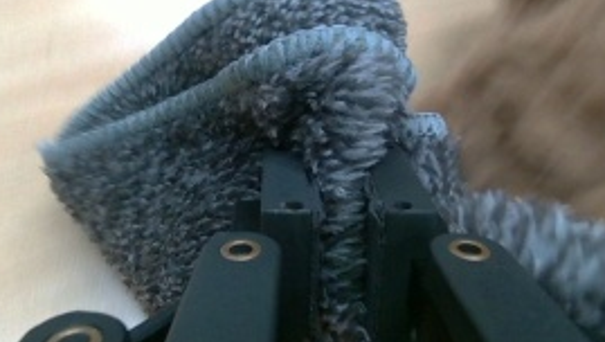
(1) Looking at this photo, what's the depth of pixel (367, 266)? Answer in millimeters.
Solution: 91mm
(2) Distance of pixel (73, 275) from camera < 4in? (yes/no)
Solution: No
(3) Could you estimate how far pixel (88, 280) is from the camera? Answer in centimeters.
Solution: 15.7cm
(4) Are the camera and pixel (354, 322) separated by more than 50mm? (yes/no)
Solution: Yes
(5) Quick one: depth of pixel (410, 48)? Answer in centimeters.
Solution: 22.8cm
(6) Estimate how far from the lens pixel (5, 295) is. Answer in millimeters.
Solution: 152mm
